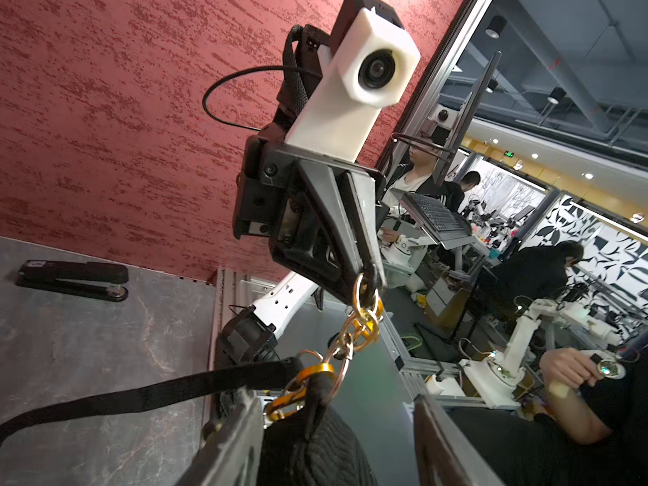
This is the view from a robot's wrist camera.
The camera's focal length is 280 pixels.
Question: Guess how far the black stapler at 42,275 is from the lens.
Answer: That's 47.4 centimeters.

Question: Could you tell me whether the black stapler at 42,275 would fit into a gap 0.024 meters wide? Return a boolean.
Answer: false

